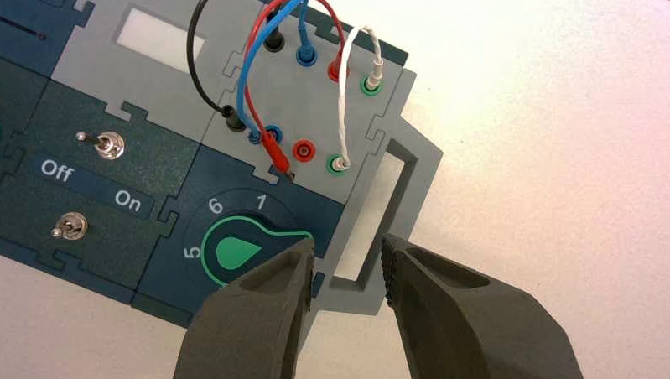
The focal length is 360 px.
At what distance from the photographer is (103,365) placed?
0.930 feet

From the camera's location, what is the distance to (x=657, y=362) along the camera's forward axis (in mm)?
341

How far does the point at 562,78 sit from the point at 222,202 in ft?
1.061

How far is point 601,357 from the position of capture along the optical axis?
13.23 inches

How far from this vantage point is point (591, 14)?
33.5 centimetres

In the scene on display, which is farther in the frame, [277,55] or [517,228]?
[517,228]

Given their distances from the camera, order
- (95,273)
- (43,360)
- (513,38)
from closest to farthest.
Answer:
(95,273), (43,360), (513,38)

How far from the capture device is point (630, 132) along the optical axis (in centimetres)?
34.1

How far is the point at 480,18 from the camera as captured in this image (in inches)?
12.81

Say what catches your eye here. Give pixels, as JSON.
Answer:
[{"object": "thin red looped wire", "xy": [254, 28]}]

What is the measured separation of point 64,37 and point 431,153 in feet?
0.788

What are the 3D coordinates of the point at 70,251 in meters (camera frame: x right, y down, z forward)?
(-0.160, 0.037, 0.209)

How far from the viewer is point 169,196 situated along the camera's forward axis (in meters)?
0.216

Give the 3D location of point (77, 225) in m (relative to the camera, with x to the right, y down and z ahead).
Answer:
(-0.155, 0.021, 0.208)

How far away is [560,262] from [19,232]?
419mm

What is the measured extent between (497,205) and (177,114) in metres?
0.276

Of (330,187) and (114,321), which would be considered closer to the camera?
(330,187)

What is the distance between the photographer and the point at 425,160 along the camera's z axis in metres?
0.236
